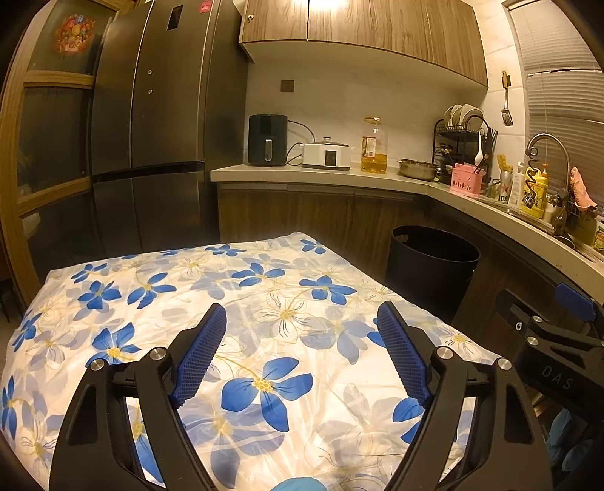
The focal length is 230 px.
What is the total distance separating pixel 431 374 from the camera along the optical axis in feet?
0.212

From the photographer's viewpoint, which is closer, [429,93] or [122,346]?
[122,346]

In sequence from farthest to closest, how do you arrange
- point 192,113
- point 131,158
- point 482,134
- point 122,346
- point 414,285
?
1. point 482,134
2. point 131,158
3. point 192,113
4. point 414,285
5. point 122,346

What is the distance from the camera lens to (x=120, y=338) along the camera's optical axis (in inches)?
9.08

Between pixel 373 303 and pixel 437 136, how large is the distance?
1531mm

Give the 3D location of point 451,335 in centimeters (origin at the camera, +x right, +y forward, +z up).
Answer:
(24.2, 29.7, -14.2)

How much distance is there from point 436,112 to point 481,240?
122.7 centimetres

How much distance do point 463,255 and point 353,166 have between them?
0.996 m

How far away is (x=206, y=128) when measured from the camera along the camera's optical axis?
0.836 m

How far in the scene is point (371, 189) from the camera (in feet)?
3.187

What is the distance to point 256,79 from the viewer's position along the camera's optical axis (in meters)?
1.236

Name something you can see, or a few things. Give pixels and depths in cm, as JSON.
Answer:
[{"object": "black trash bin", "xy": [430, 264], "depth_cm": 39.2}, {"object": "tall dark fridge", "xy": [151, 113], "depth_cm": 71.6}]

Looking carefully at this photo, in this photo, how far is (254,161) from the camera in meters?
1.209

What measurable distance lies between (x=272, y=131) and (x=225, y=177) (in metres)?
0.447

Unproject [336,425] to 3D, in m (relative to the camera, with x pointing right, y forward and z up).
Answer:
(0.036, 0.181, -0.177)

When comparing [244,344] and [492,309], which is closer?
[244,344]

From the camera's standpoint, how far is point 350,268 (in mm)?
512

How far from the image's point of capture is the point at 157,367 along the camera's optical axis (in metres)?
0.063
